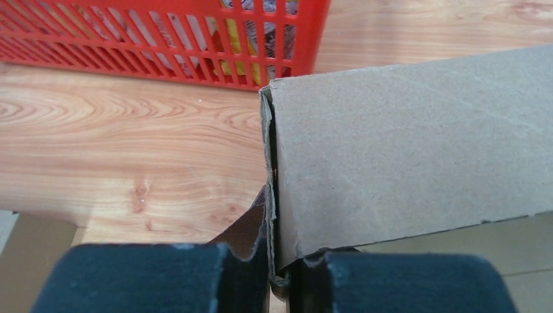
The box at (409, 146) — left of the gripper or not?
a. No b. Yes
a
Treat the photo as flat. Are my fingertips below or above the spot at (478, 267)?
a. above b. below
a
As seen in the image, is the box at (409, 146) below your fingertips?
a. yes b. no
b
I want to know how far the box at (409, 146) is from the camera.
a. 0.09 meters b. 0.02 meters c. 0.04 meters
a
